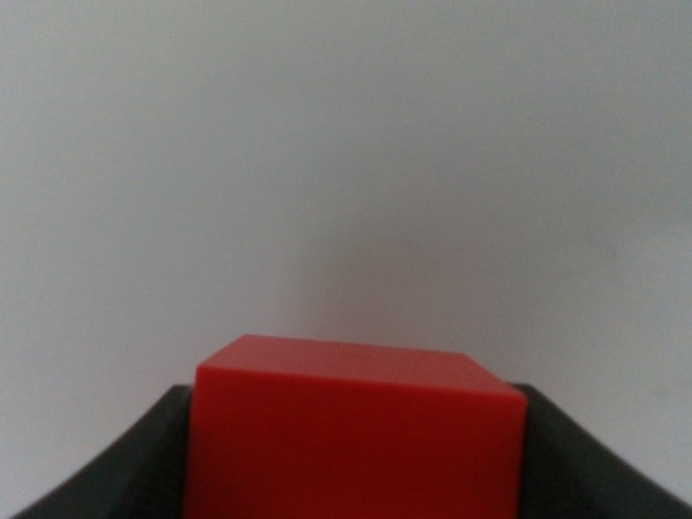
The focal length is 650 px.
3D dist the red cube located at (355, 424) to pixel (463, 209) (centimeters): 8.4
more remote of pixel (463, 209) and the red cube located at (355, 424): pixel (463, 209)
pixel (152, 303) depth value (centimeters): 16.6
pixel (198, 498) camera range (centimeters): 10.0
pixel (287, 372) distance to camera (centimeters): 10.1
